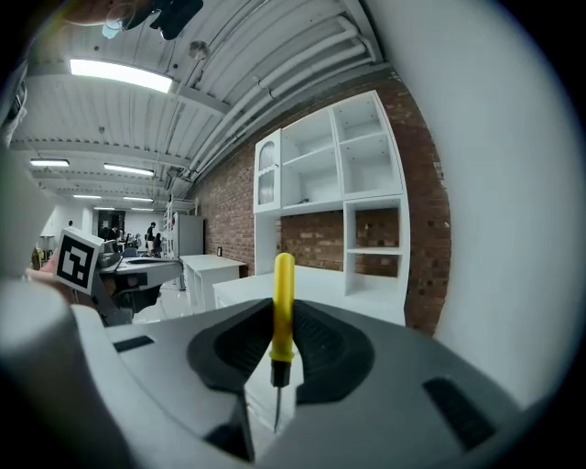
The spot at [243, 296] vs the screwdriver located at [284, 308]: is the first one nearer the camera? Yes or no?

no

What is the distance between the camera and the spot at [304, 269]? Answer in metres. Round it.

Depth: 1.10 metres.

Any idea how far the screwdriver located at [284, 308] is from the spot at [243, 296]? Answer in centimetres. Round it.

Close to 72 centimetres.

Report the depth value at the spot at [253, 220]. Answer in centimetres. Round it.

About 162 centimetres from the camera.

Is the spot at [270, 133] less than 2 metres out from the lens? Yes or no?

yes

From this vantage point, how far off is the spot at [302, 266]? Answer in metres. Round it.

The camera is 1.18 metres from the spot at [302, 266].

